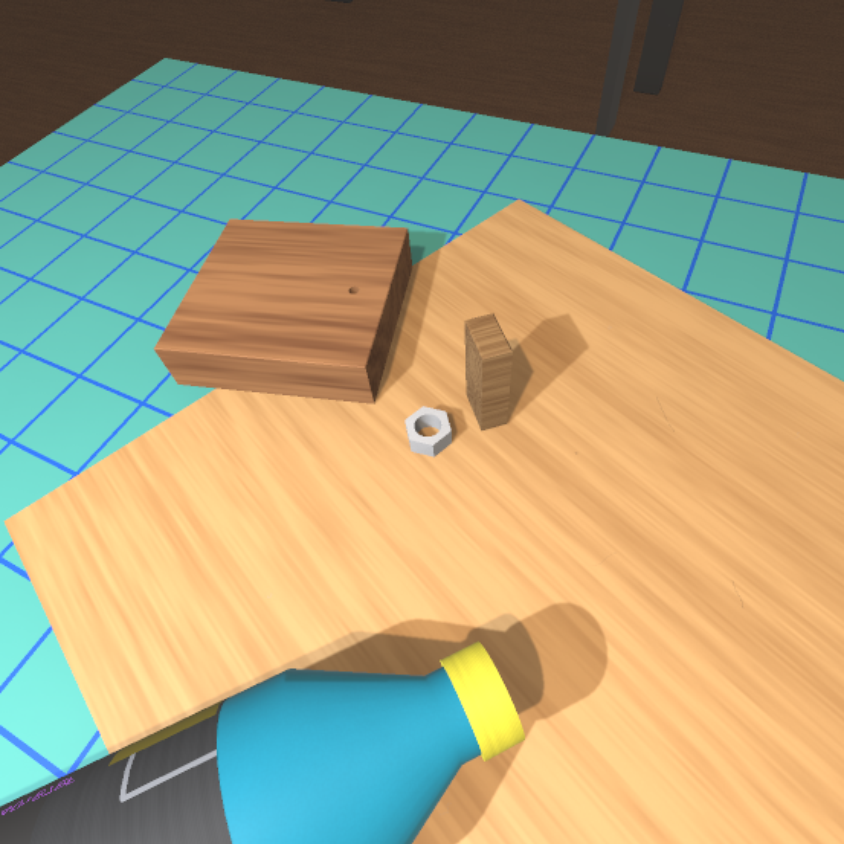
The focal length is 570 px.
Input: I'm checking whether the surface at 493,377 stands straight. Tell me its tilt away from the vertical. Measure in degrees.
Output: 0
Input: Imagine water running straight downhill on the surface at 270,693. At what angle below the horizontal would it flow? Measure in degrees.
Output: 46
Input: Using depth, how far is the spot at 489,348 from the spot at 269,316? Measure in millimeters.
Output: 118
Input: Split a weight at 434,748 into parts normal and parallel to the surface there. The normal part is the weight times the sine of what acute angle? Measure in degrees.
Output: 51
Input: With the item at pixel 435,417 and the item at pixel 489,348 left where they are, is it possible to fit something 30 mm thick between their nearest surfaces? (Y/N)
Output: N
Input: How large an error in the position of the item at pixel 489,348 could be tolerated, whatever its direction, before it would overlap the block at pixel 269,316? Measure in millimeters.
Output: 44
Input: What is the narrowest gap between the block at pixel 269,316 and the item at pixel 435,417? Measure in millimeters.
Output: 24
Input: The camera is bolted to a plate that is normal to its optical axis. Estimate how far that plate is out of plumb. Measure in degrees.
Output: 55
